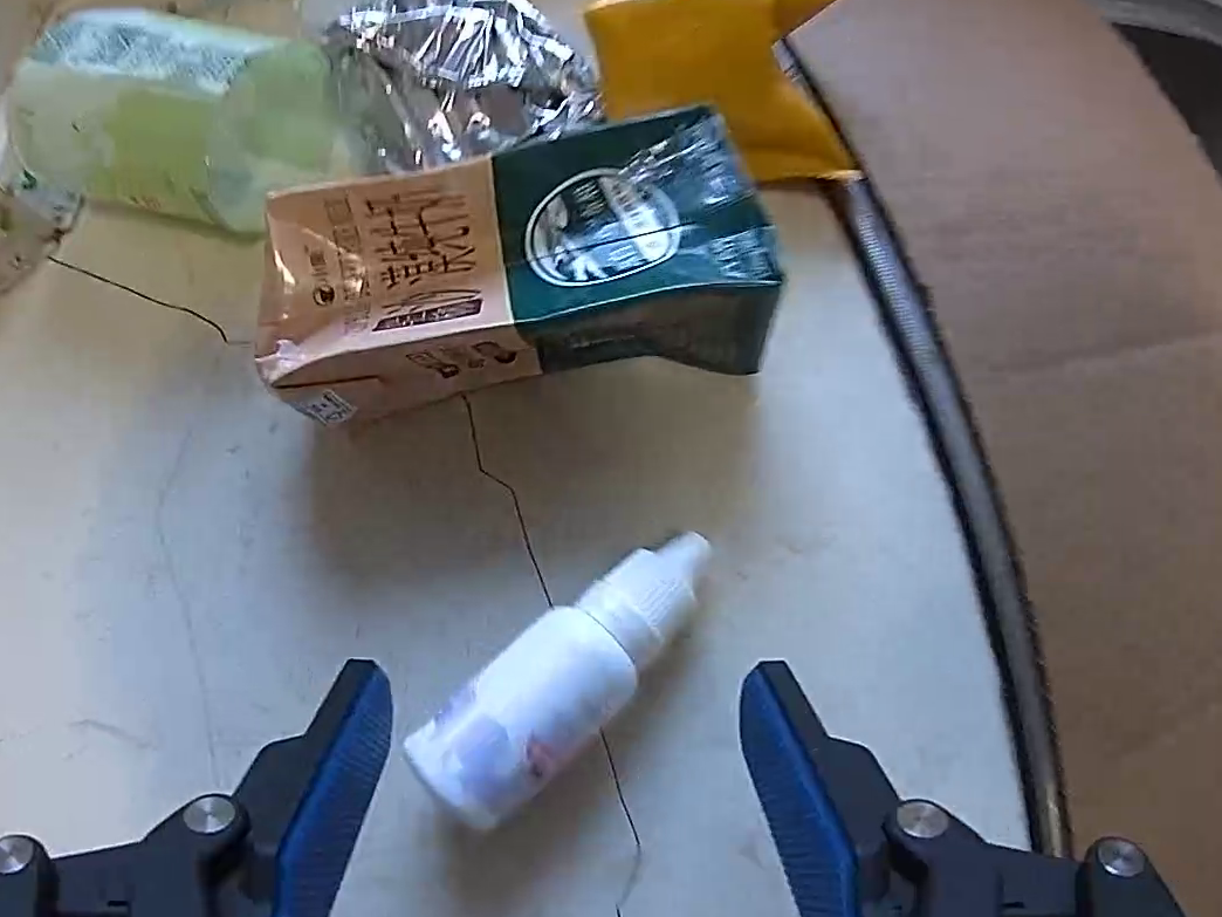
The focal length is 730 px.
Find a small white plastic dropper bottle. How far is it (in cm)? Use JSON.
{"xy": [560, 679], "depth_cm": 12.9}
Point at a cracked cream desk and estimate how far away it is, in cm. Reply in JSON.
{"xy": [90, 521], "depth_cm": 17.6}
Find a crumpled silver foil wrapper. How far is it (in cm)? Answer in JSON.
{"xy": [461, 52], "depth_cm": 15.4}
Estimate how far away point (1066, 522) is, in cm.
13.6
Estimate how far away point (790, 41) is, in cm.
17.8
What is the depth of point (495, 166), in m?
0.14
